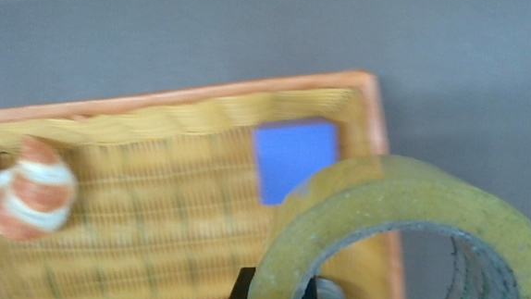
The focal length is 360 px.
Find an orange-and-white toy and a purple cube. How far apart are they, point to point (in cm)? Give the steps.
Orange-and-white toy: at (38, 187), depth ~ 29.1 cm
Purple cube: at (293, 158), depth ~ 27.6 cm
Gap in the image plane ~ 21.1 cm
Depth gap = 29.1 - 27.6 = 1.5 cm
Straight-line distance = sqrt(gap in the image plane**2 + depth gap**2) = sqrt(21.1**2 + 1.5**2) = 21.2 cm
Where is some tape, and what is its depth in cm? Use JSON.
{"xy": [371, 191], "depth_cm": 11.5}
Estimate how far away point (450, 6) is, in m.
0.327
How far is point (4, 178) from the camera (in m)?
0.300
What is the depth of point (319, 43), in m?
0.328
